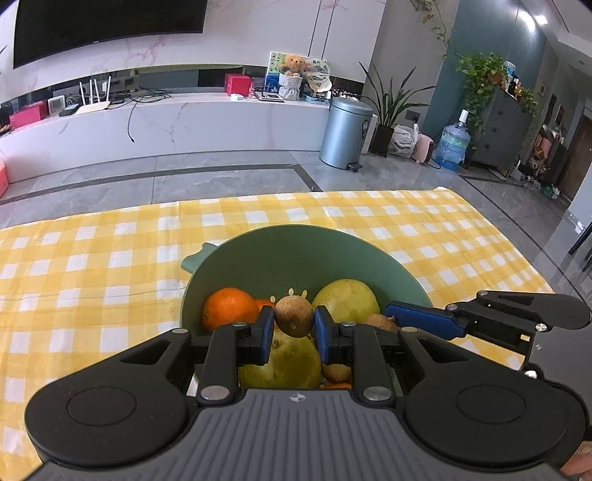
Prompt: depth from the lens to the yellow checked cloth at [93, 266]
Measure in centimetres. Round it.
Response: 26cm

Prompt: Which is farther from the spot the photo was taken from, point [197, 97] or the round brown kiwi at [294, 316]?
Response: Point [197, 97]

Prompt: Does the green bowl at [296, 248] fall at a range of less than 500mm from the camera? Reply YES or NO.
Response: YES

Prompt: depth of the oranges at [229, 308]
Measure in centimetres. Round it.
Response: 19cm

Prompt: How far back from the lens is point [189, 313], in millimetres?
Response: 174mm

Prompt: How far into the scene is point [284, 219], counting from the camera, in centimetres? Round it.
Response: 40cm

